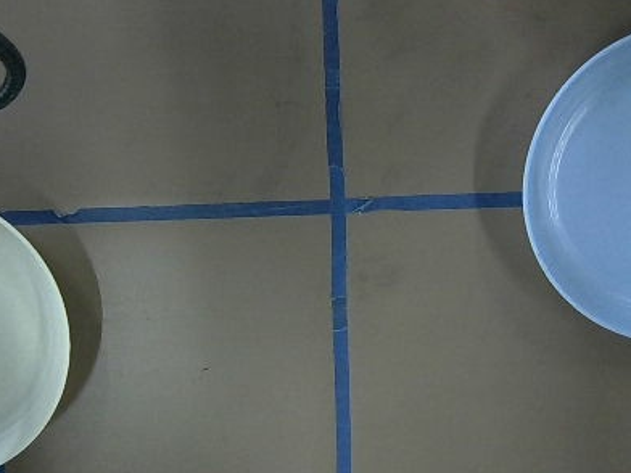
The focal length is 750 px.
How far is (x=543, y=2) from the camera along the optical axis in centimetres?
48.1

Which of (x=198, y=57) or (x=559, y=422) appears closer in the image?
(x=198, y=57)

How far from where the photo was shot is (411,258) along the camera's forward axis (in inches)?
19.77

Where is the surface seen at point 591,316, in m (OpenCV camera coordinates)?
(0.174, 0.050, 0.482)

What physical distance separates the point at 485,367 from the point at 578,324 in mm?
68

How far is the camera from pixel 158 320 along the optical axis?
50.8 centimetres

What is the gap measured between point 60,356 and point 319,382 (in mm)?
175

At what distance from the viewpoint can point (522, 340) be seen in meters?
0.510

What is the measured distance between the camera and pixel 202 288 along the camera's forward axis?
50.5cm

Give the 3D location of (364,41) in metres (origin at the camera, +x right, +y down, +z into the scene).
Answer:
(0.031, -0.125, 0.483)

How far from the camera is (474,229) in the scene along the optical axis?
50.0cm

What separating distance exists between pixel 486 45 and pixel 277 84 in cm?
13.5

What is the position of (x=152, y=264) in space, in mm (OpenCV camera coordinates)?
(-111, 19, 503)

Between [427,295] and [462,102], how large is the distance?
0.129 meters

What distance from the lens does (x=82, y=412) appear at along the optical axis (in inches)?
20.35

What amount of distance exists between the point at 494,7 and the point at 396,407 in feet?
0.889

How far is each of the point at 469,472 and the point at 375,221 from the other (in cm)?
18.6

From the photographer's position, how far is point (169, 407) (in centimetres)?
51.6

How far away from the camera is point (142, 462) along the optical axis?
1.711 feet
